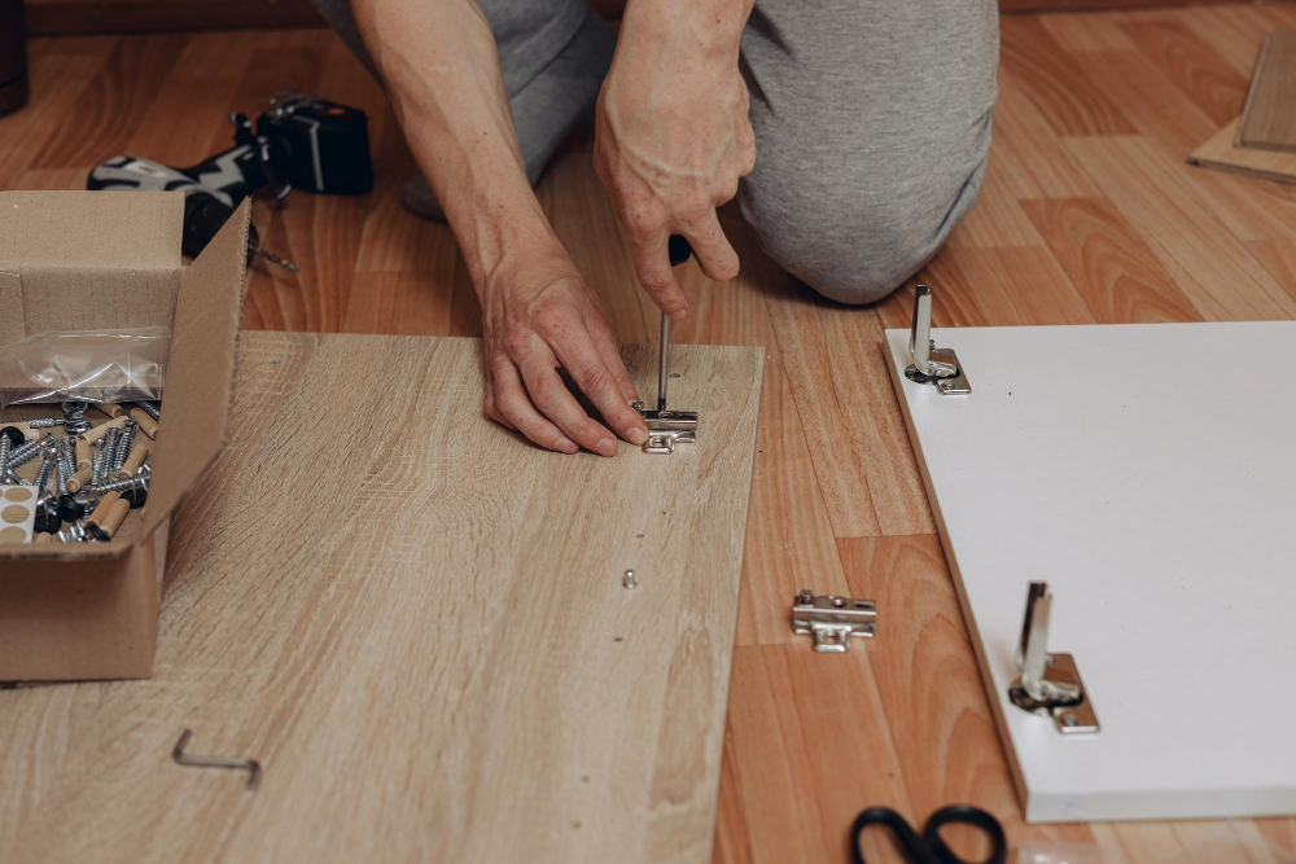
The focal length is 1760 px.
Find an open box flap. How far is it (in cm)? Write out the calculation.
Location: (198, 369)
Endpoints: (147, 535), (245, 201)
Apparent span = sqrt((245 - 147)^2 + (535 - 201)^2) = 348 px
Real span ≈ 21.5 cm
Depth = focal length * real span / apparent span = 1760 * 21.5 / 348 = 108.7 cm
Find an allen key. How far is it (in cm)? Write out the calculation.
Location: (215, 761)
Endpoints: (175, 748), (259, 776)
Apparent span = sqrt((259 - 175)^2 + (776 - 748)^2) = 89 px
Real span ≈ 5.2 cm
Depth = focal length * real span / apparent span = 1760 * 5.2 / 89 = 102.8 cm
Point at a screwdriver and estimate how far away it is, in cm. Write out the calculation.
Location: (664, 345)
Endpoints: (657, 409), (679, 235)
Apparent span = sqrt((679 - 657)^2 + (409 - 235)^2) = 175 px
Real span ≈ 12.2 cm
Depth = focal length * real span / apparent span = 1760 * 12.2 / 175 = 122.7 cm
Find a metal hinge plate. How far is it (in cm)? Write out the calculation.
Location: (1049, 672)
Endpoints: (1027, 590), (1069, 733)
Apparent span = sqrt((1069 - 1027)^2 + (733 - 590)^2) = 149 px
Real span ≈ 9.1 cm
Depth = focal length * real span / apparent span = 1760 * 9.1 / 149 = 107.5 cm
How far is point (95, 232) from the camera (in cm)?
125.0
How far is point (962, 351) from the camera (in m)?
1.395
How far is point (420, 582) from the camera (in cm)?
116.0
